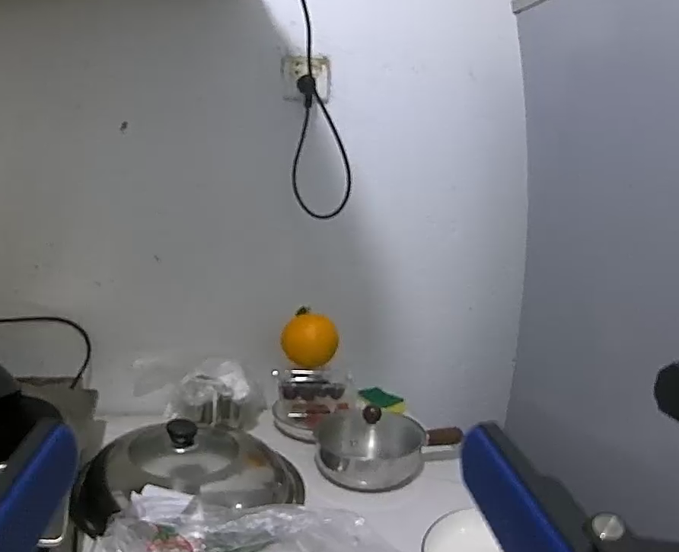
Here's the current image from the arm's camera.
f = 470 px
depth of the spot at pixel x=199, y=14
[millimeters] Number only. 749
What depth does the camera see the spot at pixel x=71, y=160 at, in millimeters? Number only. 704
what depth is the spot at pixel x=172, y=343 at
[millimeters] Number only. 804
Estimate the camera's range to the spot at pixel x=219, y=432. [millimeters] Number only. 623
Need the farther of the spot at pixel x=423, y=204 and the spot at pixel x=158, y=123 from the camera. spot at pixel x=423, y=204
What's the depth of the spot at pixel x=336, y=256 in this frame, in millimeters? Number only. 894
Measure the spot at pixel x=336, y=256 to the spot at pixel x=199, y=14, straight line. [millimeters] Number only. 538
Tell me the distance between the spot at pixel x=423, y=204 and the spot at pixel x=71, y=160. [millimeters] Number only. 685
